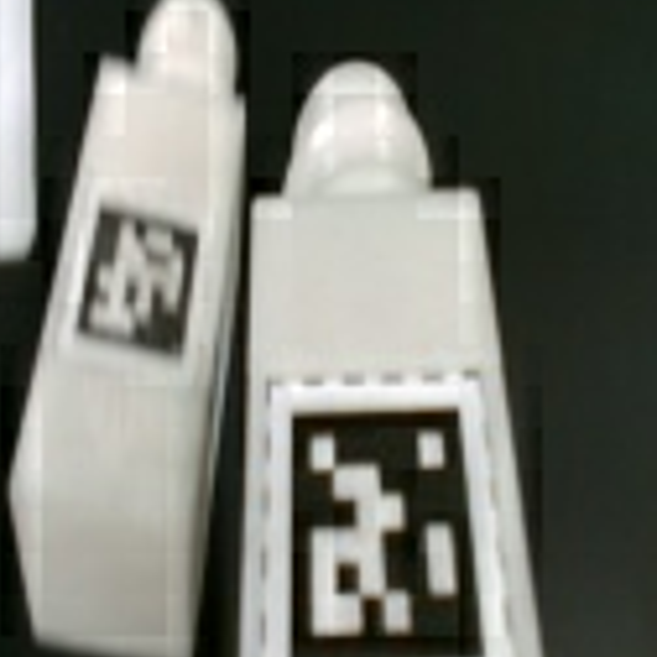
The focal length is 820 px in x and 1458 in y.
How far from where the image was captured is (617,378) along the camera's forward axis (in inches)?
8.09

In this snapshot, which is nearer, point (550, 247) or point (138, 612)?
point (138, 612)

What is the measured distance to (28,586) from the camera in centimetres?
14.5

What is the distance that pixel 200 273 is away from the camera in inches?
6.27

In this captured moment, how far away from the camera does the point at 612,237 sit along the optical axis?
8.85 inches

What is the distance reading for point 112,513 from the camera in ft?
0.454

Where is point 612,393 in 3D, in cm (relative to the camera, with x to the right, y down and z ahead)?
(7.1, 0.9, 20.3)

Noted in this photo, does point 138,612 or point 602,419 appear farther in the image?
point 602,419

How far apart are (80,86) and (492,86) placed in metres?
0.115

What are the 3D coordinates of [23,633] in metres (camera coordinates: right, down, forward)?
(-0.059, 0.033, 0.159)

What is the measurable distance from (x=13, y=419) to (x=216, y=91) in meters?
0.059

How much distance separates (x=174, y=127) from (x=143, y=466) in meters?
0.048

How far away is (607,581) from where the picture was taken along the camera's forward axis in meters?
0.182

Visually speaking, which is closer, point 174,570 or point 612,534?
point 174,570

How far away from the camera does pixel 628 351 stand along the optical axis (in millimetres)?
209

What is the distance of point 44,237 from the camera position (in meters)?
0.197

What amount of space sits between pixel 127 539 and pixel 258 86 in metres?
0.106
